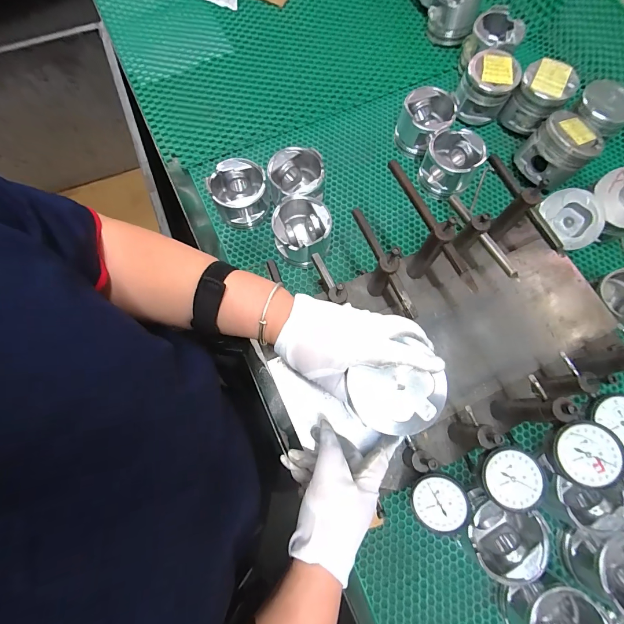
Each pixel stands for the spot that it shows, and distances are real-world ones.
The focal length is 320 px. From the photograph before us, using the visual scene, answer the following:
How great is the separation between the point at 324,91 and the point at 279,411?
0.67 meters

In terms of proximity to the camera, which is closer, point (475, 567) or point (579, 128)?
point (475, 567)

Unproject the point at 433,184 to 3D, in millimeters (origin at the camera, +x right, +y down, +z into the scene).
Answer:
(222, -234, 591)

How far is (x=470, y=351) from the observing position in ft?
1.32

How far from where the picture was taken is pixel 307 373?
0.32 metres

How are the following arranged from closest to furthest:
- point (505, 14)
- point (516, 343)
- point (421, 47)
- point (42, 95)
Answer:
point (516, 343) < point (505, 14) < point (421, 47) < point (42, 95)

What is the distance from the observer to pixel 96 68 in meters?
0.93

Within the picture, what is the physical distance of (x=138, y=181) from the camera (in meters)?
1.39

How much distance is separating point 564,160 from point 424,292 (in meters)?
0.39

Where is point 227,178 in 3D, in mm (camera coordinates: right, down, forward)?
(-146, -231, 559)

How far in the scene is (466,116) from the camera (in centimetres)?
65.2

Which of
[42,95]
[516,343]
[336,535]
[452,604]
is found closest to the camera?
[336,535]

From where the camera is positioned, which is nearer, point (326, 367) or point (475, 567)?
point (326, 367)

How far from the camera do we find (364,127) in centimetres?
67.8

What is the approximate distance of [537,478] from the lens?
0.30m

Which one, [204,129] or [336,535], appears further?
[204,129]

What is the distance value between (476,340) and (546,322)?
9.7cm

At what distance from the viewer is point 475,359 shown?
0.40 meters

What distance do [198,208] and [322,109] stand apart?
33.8 centimetres

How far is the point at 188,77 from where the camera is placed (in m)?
0.72

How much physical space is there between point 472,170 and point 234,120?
48.4cm

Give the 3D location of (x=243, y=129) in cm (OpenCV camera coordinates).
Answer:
(-14.2, -38.1, 67.2)

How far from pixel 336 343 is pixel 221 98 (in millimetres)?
671
